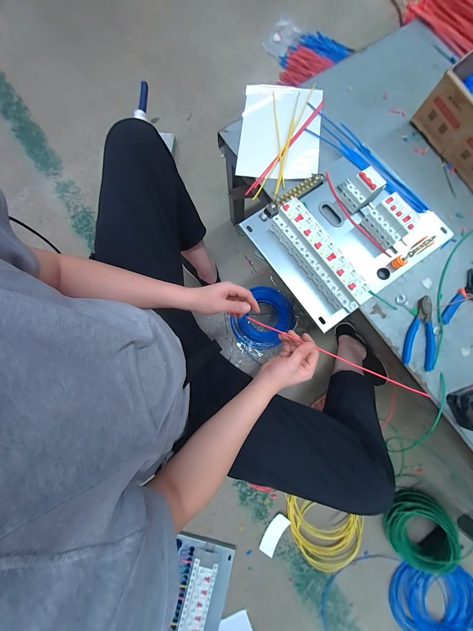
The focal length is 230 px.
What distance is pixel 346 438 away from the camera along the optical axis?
19.90 inches

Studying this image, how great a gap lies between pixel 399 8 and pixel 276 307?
6.401 ft

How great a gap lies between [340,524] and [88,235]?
1.565 metres

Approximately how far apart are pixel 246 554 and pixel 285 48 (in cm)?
229.9

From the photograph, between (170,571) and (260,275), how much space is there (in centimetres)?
91.7

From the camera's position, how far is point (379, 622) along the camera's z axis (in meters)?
0.850

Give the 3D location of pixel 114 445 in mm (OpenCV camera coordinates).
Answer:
(-142, 151, 272)

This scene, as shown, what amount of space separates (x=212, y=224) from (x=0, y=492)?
105.9 cm

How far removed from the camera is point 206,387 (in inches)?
19.35

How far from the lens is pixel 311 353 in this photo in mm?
480

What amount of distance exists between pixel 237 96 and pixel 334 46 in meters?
0.612

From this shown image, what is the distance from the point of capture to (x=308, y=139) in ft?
2.075

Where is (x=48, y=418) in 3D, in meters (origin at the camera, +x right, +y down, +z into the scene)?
(-0.170, 0.093, 0.212)

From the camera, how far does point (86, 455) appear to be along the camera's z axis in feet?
0.775

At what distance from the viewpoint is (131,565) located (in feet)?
0.649

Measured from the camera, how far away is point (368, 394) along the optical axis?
62.5 centimetres

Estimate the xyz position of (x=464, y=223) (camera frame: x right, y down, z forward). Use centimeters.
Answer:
(59.0, -23.8, 60.6)

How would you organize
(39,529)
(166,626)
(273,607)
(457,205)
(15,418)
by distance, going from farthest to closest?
1. (273,607)
2. (457,205)
3. (166,626)
4. (15,418)
5. (39,529)

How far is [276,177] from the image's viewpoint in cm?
61.4

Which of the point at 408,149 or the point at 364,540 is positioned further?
the point at 364,540

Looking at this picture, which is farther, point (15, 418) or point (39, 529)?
point (15, 418)

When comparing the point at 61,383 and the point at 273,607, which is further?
the point at 273,607

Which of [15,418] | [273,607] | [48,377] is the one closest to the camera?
[15,418]
